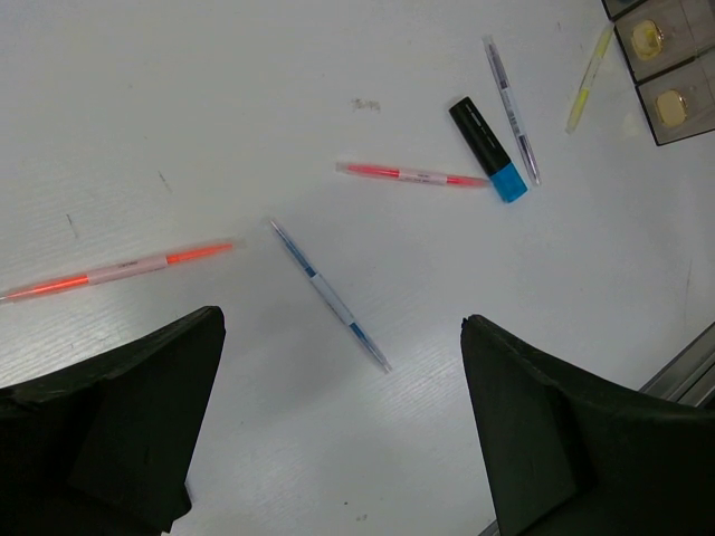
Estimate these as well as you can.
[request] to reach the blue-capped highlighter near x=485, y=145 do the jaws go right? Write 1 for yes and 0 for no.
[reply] 1
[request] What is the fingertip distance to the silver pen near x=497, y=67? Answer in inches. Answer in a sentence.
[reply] Distance from the claw tips to the silver pen near x=497, y=67 is estimated at 15.0 inches.
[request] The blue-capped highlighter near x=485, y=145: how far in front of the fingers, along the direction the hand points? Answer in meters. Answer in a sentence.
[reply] The along-axis distance from the fingertips to the blue-capped highlighter near x=485, y=145 works out to 0.264 meters.
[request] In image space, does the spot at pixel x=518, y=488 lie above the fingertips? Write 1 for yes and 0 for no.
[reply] 0.
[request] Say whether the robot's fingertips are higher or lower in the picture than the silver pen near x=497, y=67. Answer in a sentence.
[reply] The robot's fingertips are lower in the picture.
